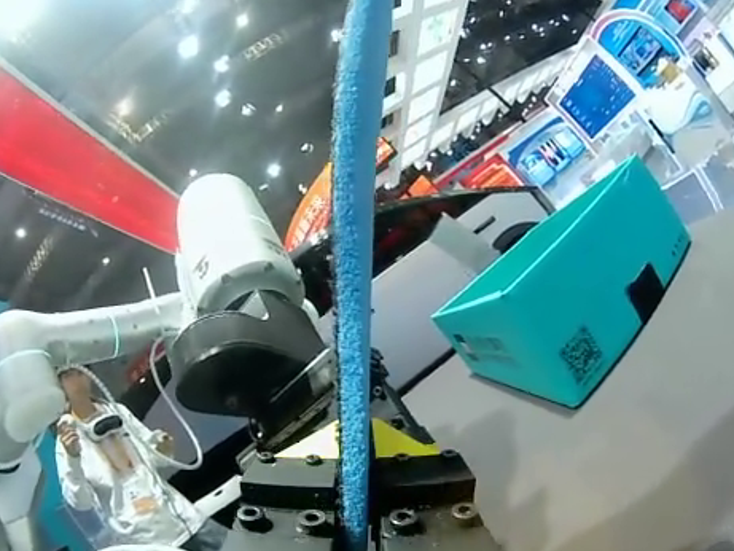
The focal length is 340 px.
Estimate depth: pixel (239,24). Measure in metres.
3.93 meters
Estimate depth: pixel (158,190). Measure in metres.
4.96 meters
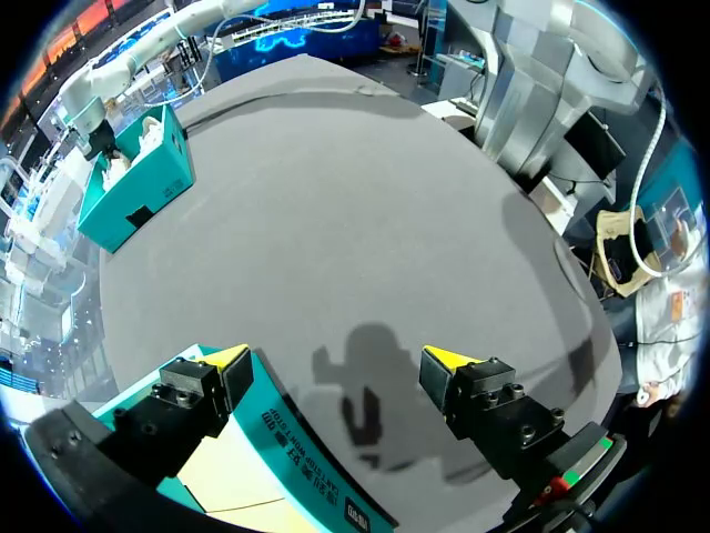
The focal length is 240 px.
Estimate depth: pixel (383,218). Measure in metres.
0.38 meters
Estimate depth: pixel (361,388). Measure in metres.
0.28 meters
